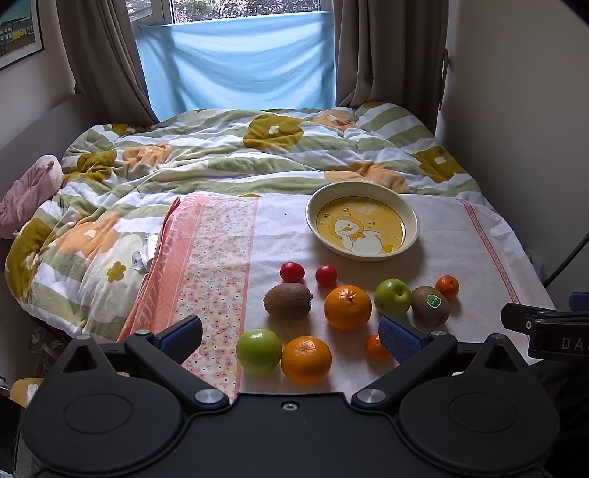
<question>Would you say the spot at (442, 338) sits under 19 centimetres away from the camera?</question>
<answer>yes</answer>
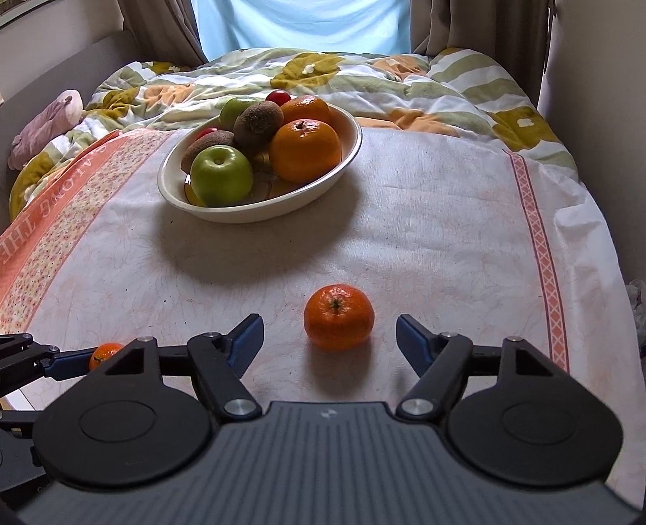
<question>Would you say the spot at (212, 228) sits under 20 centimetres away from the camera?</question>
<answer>no</answer>
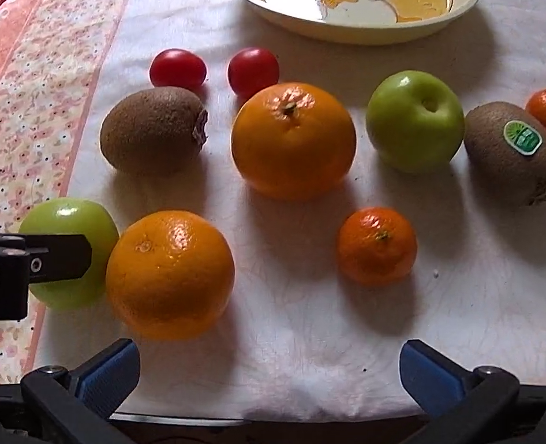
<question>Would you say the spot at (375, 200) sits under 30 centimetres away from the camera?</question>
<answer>yes</answer>
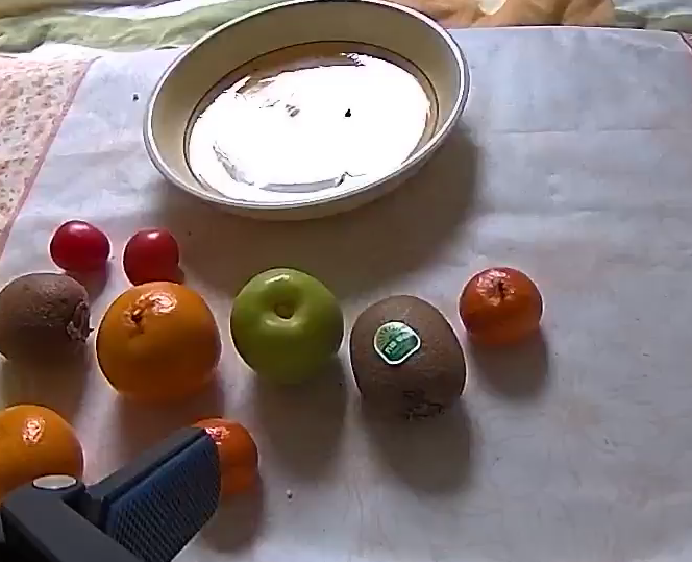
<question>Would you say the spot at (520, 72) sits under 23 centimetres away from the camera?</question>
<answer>no</answer>
